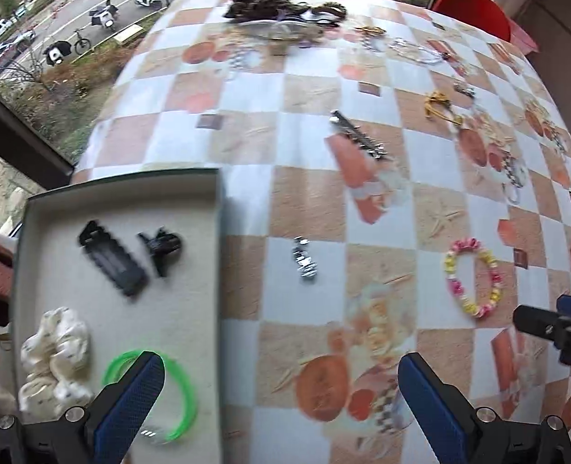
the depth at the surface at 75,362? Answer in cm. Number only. 16.3
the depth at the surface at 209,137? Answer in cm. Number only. 25.6
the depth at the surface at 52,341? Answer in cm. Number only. 16.7
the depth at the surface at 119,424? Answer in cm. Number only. 6.0
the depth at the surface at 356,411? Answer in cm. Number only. 18.2
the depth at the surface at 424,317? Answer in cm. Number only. 20.7
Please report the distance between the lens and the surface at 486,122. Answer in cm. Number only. 28.5
